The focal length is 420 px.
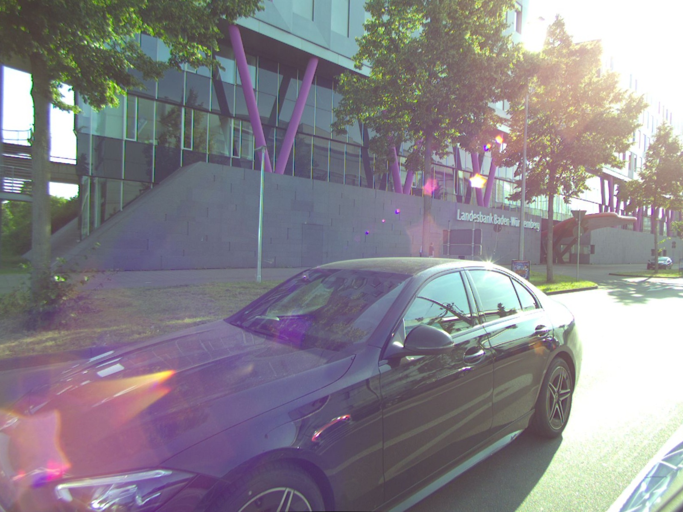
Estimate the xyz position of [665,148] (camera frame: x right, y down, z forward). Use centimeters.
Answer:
(2509, -803, 3342)

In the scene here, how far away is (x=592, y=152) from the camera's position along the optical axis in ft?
56.6

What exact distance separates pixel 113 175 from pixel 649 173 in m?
36.6

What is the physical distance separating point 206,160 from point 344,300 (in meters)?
20.1

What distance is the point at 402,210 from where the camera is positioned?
29333 millimetres

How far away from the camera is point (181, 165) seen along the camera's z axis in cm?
2135

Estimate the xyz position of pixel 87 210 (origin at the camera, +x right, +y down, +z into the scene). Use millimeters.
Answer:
(-12834, -2170, 21051)

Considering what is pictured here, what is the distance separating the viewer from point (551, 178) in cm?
2006

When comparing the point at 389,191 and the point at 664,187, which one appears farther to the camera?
the point at 664,187

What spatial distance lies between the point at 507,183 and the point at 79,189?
38.9 metres

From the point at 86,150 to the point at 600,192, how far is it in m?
59.7

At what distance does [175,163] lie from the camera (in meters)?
21.2

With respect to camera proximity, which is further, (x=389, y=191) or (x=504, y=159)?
(x=389, y=191)

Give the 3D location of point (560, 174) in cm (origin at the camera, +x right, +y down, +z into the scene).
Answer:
(1044, -374, 2042)

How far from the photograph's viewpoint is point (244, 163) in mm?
23512

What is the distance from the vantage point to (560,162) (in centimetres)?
2077

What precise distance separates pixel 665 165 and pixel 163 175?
34104 millimetres

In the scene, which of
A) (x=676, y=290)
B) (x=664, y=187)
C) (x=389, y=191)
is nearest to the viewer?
(x=676, y=290)

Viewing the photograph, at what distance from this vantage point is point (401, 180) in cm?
3537

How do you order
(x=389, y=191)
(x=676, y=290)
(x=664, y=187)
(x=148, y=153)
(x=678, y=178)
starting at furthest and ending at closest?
(x=664, y=187)
(x=678, y=178)
(x=389, y=191)
(x=148, y=153)
(x=676, y=290)

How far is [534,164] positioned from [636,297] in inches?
379

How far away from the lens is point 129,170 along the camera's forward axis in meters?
19.9

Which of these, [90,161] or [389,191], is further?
[389,191]
